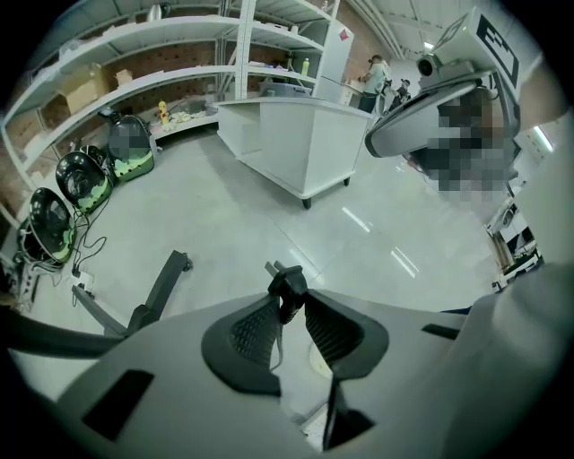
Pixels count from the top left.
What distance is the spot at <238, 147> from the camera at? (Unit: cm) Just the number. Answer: 75.5
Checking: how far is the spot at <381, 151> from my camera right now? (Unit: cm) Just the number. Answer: 8.7
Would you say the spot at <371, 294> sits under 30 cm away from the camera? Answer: no
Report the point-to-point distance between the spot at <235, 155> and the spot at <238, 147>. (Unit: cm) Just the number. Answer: 8.9
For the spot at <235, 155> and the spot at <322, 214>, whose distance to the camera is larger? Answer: spot at <235, 155>
